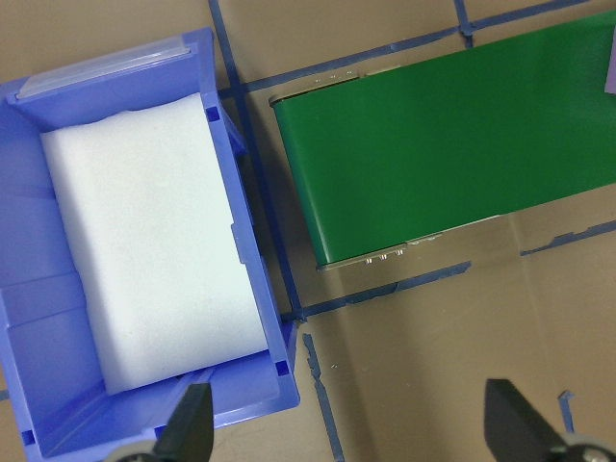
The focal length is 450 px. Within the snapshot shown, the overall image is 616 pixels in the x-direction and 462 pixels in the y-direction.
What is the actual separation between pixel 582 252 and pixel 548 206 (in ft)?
0.196

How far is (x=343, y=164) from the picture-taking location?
38.8cm

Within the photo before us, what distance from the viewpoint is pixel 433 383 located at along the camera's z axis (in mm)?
459

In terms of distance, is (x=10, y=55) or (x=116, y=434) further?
(x=10, y=55)

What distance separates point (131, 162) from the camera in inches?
16.72

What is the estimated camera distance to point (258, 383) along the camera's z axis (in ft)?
1.193

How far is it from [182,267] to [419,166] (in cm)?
23.8

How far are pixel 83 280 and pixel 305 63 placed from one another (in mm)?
306

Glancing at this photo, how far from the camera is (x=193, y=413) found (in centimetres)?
12.2

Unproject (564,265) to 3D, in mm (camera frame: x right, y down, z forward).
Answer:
(260, 35, 458)

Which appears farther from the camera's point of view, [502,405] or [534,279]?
[534,279]

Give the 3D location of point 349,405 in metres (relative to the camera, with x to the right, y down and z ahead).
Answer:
(0.039, 0.179, 0.459)

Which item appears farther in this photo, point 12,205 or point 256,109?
point 256,109

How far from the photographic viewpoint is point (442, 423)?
459mm

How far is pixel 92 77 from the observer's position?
1.273 feet

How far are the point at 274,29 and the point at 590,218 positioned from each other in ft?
1.241

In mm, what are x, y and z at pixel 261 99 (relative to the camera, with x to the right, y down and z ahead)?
(-52, -135, 456)

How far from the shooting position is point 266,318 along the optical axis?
0.326 meters

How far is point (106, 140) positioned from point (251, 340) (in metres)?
0.236

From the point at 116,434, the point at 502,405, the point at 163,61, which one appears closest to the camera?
the point at 502,405

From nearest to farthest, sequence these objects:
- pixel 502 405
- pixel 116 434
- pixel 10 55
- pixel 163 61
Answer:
1. pixel 502 405
2. pixel 116 434
3. pixel 163 61
4. pixel 10 55

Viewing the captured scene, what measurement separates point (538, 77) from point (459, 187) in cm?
11.9

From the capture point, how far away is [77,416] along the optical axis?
373 mm
